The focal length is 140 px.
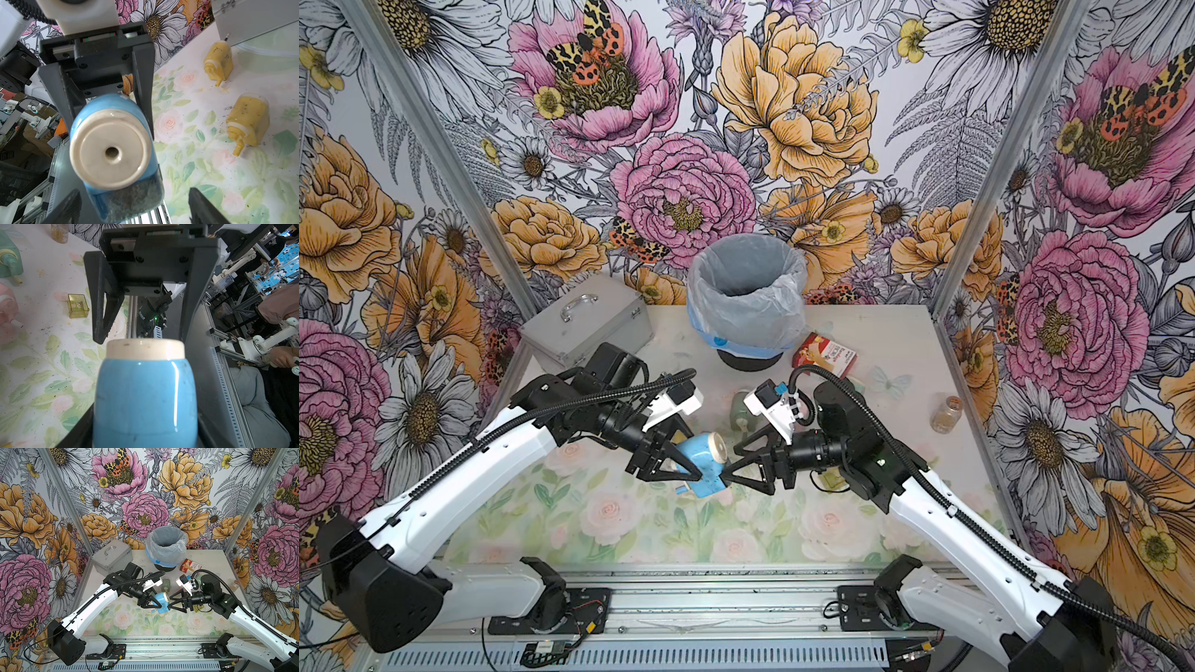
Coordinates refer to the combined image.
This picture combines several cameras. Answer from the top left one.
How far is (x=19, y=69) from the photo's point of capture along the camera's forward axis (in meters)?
0.29

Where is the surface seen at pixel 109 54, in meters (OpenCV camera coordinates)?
(-0.038, -0.050, 0.127)

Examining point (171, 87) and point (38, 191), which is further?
point (38, 191)

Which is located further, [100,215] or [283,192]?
[283,192]

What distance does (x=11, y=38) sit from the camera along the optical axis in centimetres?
21.4

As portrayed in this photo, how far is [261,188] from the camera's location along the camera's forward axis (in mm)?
269

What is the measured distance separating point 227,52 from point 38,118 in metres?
1.30

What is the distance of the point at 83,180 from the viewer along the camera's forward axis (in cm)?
8.5

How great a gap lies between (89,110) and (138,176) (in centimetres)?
5.4

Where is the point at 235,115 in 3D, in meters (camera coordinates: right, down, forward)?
(0.154, 0.007, 0.275)

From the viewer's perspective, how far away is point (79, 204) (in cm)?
8.2

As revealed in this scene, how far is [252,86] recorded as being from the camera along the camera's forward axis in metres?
0.38

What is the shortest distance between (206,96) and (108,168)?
403 mm

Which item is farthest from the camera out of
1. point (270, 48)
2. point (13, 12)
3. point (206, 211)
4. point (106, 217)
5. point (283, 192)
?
point (270, 48)

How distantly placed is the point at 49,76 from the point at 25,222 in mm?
801

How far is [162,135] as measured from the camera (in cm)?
44.5

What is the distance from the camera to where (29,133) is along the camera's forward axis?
123.1cm

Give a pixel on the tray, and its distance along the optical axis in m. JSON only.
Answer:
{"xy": [132, 197], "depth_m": 0.104}
